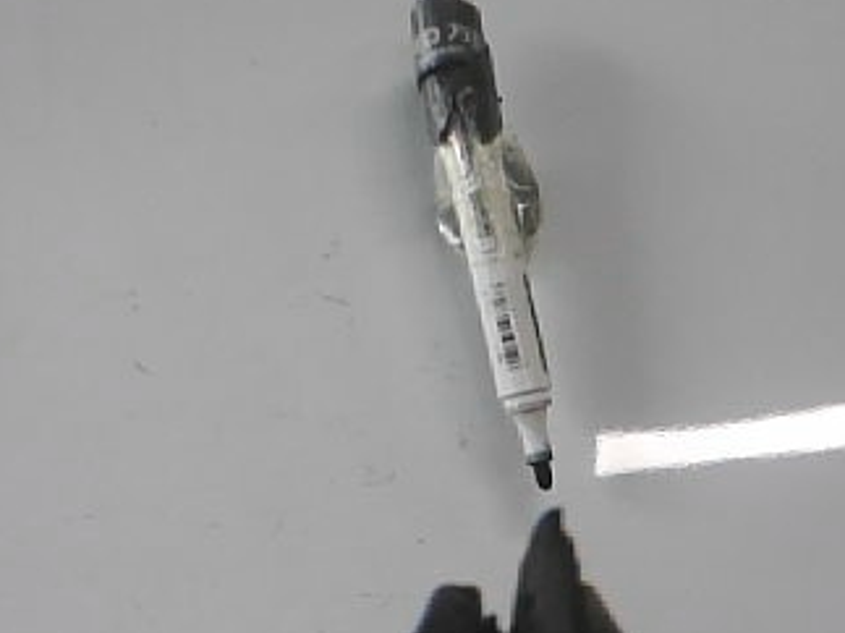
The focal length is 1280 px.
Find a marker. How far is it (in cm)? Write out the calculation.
Location: (487, 234)
Edges: (454, 247), (537, 233)
Apparent span = sqrt((537 - 454)**2 + (247 - 233)**2) = 84 px
True span ~ 2.3 cm
Depth = focal length * true span / apparent span = 1280 * 2.3 / 84 = 35.0 cm
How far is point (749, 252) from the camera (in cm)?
36.5
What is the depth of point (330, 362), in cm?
36.1
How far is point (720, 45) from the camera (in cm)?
37.4
